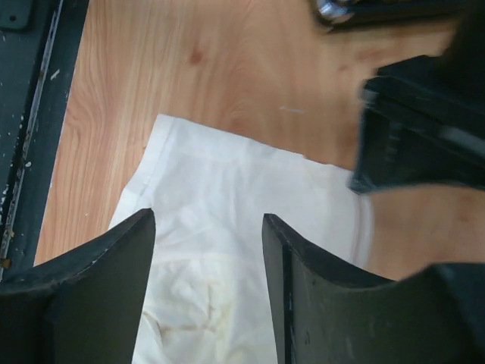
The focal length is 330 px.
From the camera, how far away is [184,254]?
0.921 ft

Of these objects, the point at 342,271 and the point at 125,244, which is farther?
the point at 125,244

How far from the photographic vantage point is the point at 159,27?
31.3 cm

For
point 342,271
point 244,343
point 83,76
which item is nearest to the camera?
point 342,271

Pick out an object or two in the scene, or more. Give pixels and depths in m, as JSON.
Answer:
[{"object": "underwear", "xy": [228, 182], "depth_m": 0.293}]

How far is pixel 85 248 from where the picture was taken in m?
0.100

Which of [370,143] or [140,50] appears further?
[140,50]

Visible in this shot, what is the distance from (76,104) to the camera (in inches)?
11.63

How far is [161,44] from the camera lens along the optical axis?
31.0 centimetres

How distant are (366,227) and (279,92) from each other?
146mm

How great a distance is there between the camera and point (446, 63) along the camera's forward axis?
15.4 cm

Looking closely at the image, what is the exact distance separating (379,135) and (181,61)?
0.195 metres

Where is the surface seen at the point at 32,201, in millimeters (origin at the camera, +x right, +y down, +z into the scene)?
(-201, 19, 297)

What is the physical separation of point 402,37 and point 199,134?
220 mm

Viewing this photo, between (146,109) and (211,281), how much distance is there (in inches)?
6.58

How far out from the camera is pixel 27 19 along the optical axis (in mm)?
299

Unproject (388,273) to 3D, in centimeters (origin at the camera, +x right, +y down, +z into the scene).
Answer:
(12.6, 8.0, 29.0)

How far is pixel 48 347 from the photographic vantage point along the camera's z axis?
5.9 cm
